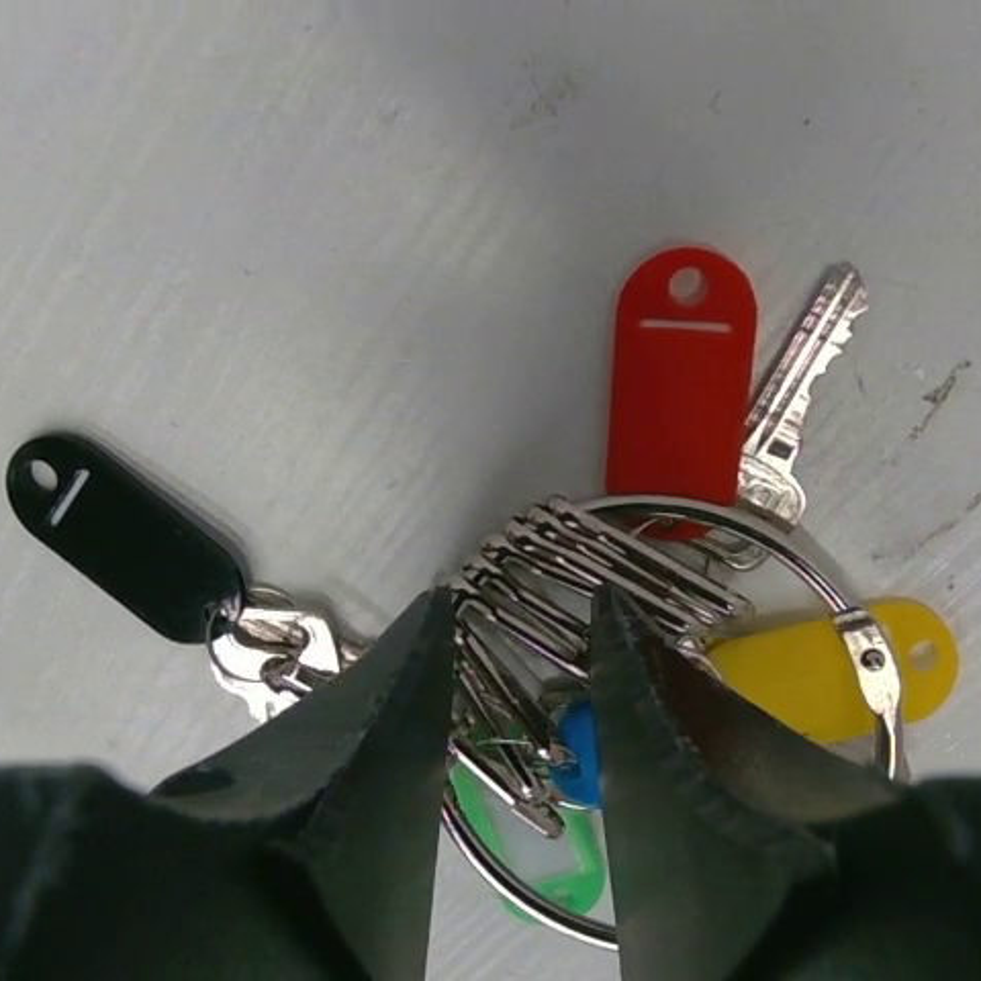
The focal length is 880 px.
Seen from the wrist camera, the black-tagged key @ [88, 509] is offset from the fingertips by 8 cm to the left.
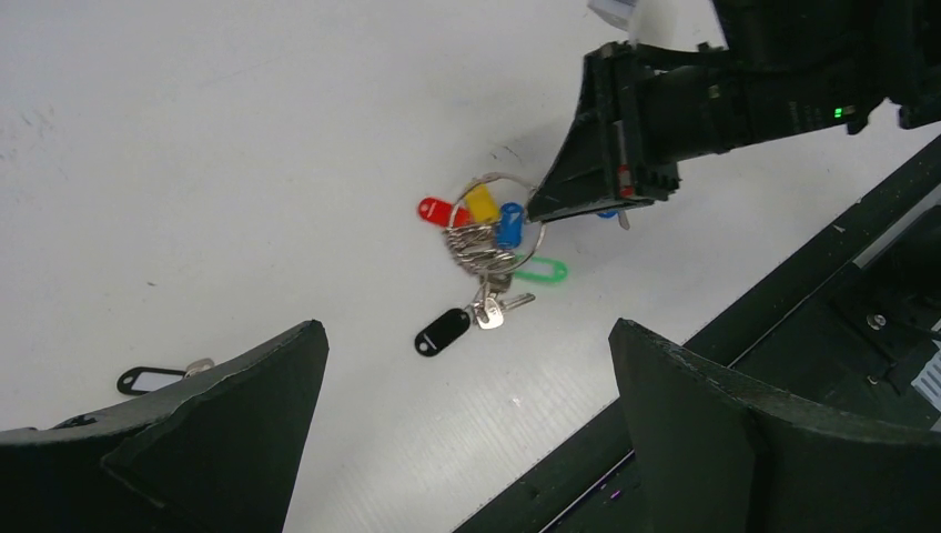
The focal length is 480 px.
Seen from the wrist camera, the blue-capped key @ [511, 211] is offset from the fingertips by 3 cm to the right.
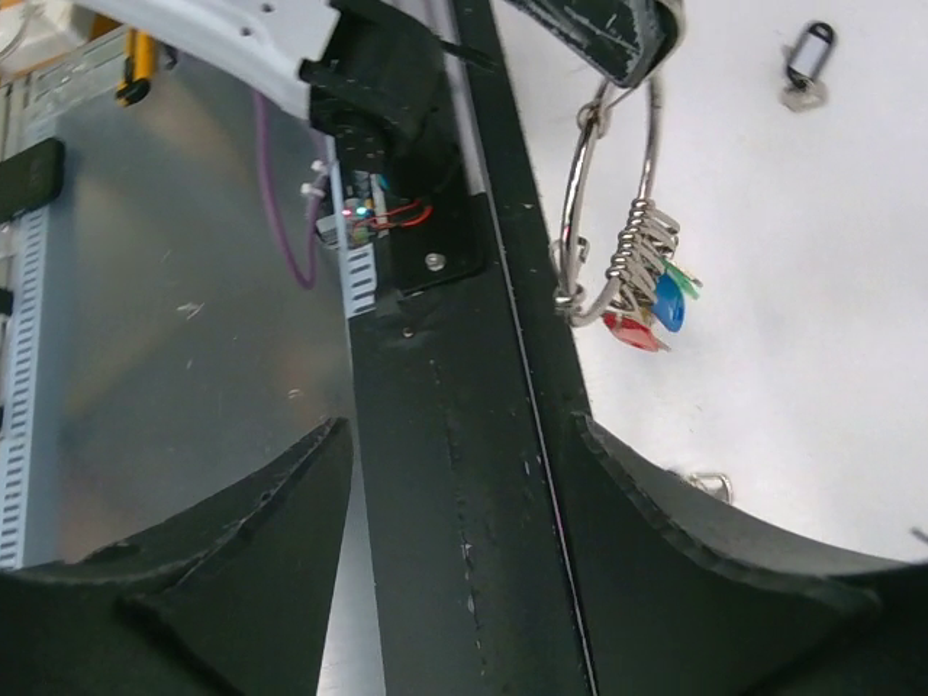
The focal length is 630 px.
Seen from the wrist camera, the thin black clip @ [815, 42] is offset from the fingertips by 23 cm to the right.
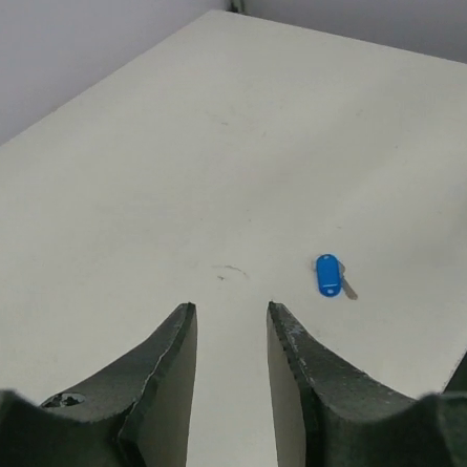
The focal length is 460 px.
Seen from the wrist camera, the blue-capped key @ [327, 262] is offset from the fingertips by 9 cm to the right.
